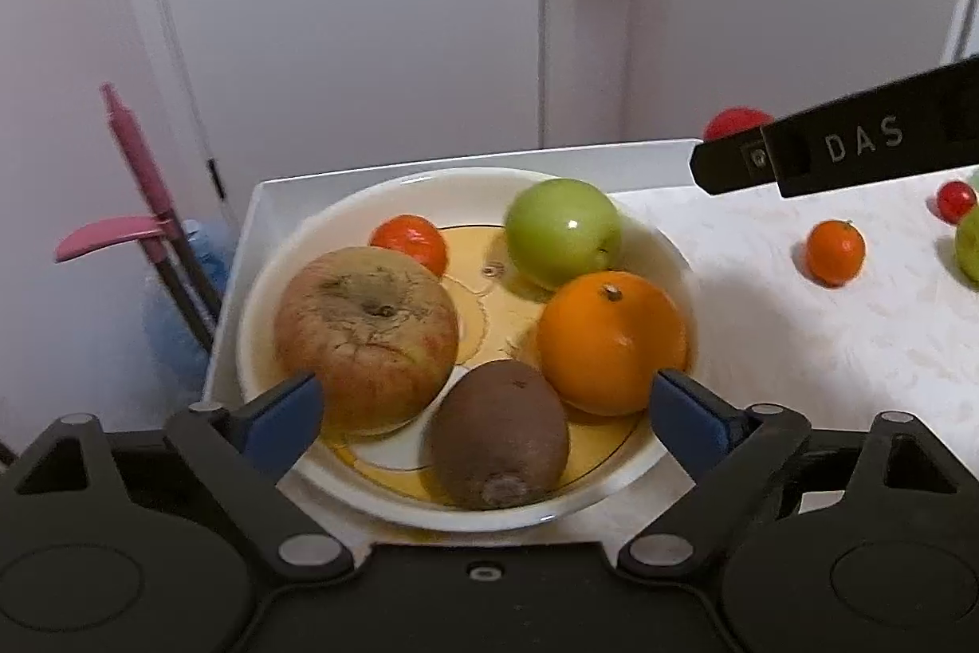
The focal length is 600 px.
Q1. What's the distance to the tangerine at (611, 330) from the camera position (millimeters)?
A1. Approx. 212 mm.

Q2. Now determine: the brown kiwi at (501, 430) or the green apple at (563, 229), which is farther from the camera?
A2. The green apple.

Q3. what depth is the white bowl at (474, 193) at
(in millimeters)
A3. Approx. 321 mm.

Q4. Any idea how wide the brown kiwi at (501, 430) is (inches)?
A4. Approx. 1.8 in.

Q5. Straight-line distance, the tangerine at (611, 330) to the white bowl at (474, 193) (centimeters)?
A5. Approx. 13.4 cm.

